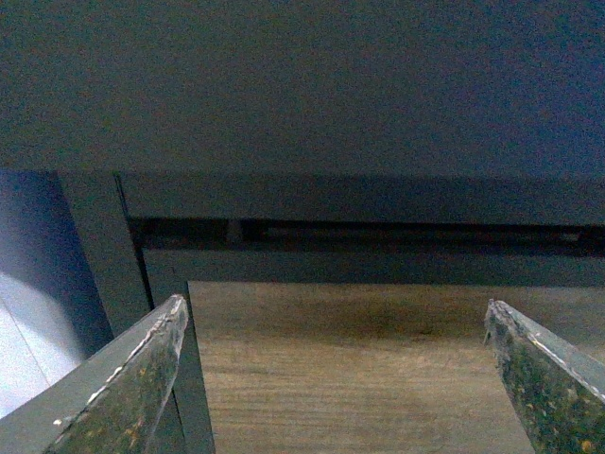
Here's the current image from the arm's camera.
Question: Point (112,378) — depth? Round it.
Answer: Around 7 centimetres

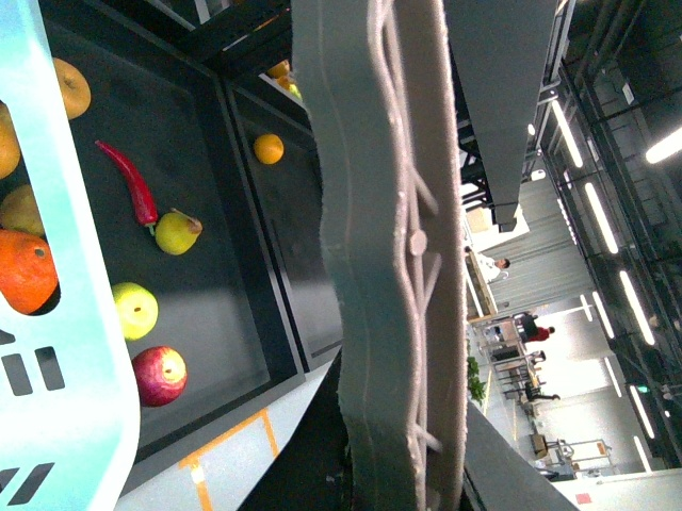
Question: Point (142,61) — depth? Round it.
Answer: Around 81 centimetres

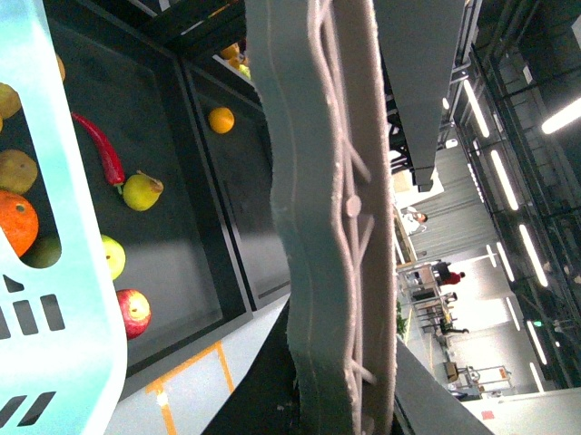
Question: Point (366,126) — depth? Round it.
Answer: Around 7 centimetres

